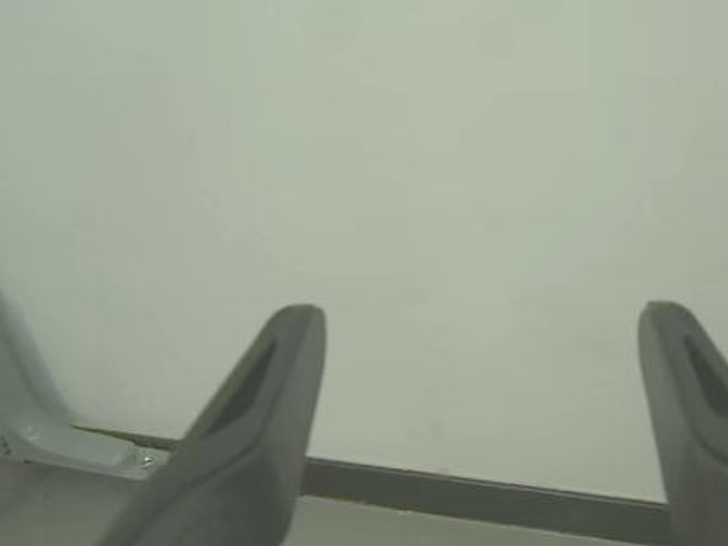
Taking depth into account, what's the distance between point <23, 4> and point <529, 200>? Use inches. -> 18.1 inches
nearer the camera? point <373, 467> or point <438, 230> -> point <438, 230>
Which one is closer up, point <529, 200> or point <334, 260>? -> point <529, 200>
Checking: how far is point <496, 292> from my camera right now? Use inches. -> 25.4 inches
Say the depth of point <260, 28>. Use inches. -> 24.9 inches
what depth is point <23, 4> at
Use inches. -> 28.5 inches
